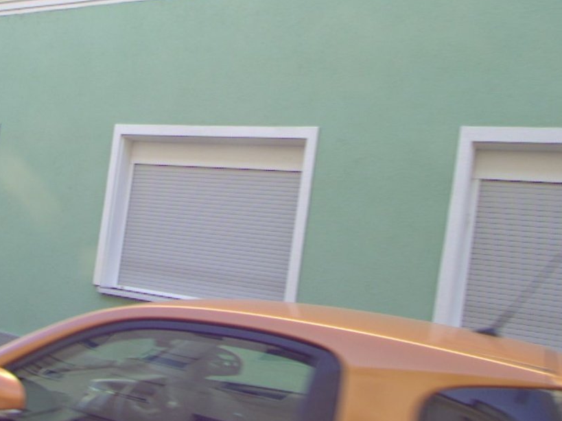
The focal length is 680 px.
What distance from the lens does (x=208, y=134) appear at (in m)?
6.41

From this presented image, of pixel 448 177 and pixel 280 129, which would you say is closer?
pixel 448 177

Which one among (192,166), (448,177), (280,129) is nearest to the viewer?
(448,177)

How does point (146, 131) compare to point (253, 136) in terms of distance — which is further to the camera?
point (146, 131)

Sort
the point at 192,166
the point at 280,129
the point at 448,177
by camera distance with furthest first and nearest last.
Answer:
the point at 192,166 > the point at 280,129 > the point at 448,177

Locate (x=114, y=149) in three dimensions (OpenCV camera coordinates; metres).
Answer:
(-1.71, -0.60, 6.82)

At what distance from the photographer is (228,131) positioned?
6.35 m

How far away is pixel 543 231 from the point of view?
5.45m

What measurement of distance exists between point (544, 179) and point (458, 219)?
0.67m

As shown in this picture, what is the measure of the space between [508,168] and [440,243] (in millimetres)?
756

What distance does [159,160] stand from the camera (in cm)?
686

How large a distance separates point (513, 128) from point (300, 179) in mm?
1758

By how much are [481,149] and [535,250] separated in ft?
2.79

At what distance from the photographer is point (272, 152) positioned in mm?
6377

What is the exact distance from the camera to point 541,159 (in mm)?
5518

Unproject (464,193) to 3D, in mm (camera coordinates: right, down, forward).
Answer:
(1373, -112, 5519)

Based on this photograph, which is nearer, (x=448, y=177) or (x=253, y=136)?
(x=448, y=177)

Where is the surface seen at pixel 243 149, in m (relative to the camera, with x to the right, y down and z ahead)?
(-0.38, -0.55, 6.49)

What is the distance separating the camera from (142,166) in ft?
22.8

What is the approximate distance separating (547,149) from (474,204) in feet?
2.07

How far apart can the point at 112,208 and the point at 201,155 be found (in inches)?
42.1

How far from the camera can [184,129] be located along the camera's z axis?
6.53 meters

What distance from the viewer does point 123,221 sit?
6.90 metres
